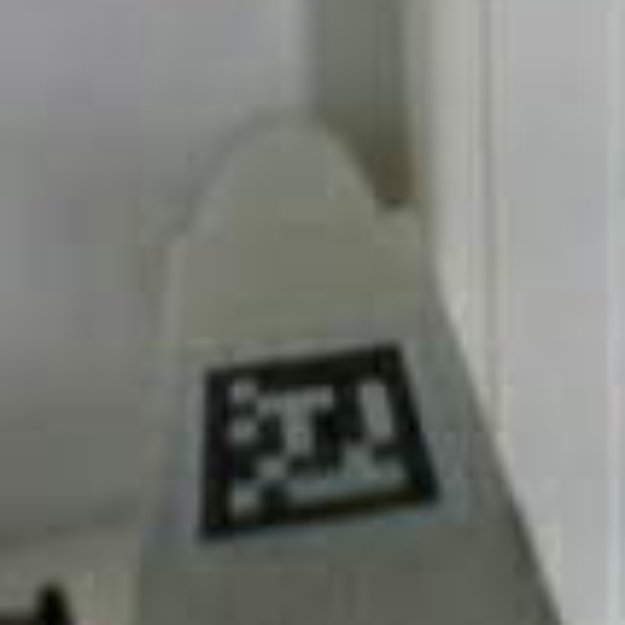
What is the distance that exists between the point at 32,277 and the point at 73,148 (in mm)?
13

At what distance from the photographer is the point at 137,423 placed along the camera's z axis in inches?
5.92

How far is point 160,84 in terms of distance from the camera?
0.14 metres

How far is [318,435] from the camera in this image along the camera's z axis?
87mm

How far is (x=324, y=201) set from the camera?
0.432 feet

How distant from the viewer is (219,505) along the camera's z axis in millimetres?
82

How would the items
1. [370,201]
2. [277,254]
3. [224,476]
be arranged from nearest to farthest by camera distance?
[224,476]
[277,254]
[370,201]

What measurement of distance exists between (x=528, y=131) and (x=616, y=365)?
23 mm

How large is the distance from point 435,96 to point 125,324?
0.06m

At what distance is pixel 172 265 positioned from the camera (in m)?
0.11

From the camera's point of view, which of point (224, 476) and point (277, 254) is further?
point (277, 254)

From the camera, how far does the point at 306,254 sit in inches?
4.39

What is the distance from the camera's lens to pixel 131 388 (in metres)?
0.15

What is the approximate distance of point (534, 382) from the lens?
0.12m

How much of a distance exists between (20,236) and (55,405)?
0.02m

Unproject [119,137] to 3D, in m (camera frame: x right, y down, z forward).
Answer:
(-0.029, -0.015, 0.141)

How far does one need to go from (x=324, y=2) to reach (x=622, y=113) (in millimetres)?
45

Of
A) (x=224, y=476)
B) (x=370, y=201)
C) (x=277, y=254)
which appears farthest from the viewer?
(x=370, y=201)

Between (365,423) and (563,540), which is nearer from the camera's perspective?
(365,423)

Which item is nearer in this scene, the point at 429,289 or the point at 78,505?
the point at 429,289

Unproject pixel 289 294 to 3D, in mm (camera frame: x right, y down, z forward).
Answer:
(-3, -1, 105)

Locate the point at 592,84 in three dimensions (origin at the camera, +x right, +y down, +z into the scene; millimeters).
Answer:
(36, -16, 117)
